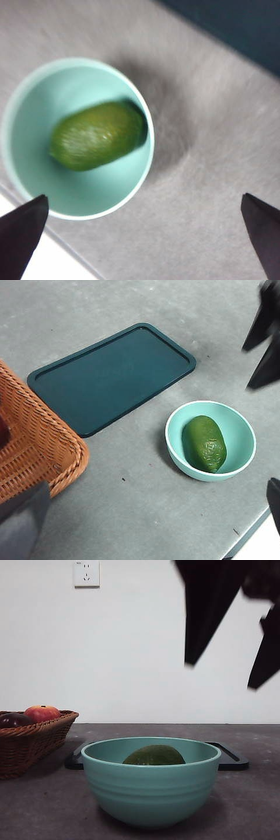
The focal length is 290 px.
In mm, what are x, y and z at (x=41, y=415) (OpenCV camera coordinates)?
(-125, -6, 387)

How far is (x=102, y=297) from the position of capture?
0.66m

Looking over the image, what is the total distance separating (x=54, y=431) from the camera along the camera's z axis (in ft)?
1.24

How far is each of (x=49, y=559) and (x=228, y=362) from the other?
43.1 cm

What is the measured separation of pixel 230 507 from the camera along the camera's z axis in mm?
381

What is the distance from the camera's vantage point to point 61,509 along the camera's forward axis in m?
0.38

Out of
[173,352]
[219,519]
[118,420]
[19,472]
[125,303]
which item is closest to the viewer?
[219,519]

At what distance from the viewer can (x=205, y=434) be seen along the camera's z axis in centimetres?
39.7

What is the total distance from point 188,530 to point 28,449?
24.1 cm

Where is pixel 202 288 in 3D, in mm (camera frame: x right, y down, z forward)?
(151, -319, 703)

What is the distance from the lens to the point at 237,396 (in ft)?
1.63

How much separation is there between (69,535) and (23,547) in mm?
271

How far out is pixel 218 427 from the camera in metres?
0.41

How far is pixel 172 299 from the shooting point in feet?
2.20

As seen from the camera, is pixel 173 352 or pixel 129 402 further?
pixel 173 352

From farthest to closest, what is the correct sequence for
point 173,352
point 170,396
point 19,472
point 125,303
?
point 125,303 → point 173,352 → point 170,396 → point 19,472

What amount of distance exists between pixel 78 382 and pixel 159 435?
0.17 meters

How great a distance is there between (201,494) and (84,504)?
154 mm

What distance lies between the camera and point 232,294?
0.69 meters

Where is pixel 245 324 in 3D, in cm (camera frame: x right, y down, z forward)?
(22.8, -20.6, 62.1)

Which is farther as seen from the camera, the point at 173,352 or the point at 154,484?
the point at 173,352

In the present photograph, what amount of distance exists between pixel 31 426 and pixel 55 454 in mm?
58

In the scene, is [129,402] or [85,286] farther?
[85,286]
